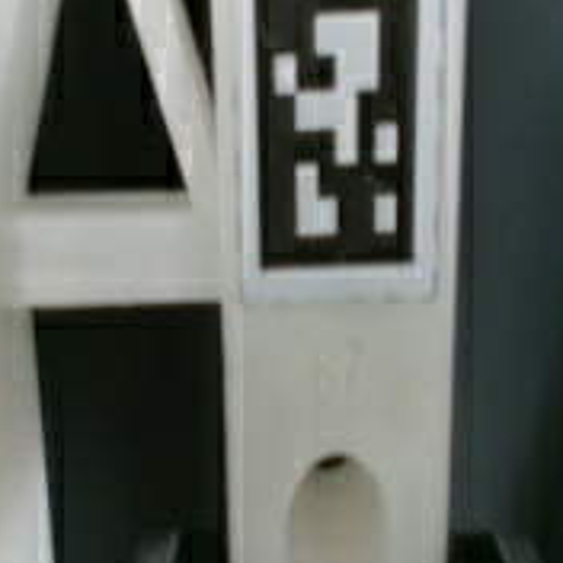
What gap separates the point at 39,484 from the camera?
0.326 feet

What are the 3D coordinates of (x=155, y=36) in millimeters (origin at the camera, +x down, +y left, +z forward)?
(-19, 17, 71)

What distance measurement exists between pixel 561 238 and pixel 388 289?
1.88 inches

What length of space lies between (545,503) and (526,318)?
23mm

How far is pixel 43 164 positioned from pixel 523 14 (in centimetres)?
8.6

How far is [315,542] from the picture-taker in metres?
0.073

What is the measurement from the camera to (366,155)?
0.064 m

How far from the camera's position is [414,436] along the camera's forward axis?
2.69 inches

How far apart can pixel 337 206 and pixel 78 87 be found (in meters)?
0.051

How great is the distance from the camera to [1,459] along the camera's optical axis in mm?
87

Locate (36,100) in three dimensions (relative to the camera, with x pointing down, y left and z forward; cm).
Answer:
(-1.6, 3.9, 8.3)

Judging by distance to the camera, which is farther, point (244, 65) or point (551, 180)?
point (551, 180)

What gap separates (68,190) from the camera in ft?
0.304

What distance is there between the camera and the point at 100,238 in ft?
0.243

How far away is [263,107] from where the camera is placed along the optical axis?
6.3 cm

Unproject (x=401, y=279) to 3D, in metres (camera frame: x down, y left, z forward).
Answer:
(0.000, -0.016, 0.065)

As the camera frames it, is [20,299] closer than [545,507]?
Yes

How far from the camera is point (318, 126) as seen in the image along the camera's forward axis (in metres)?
0.063

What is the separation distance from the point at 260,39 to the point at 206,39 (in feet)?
0.092

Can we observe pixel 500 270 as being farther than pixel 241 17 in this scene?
Yes

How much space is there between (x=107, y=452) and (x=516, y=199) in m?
0.083
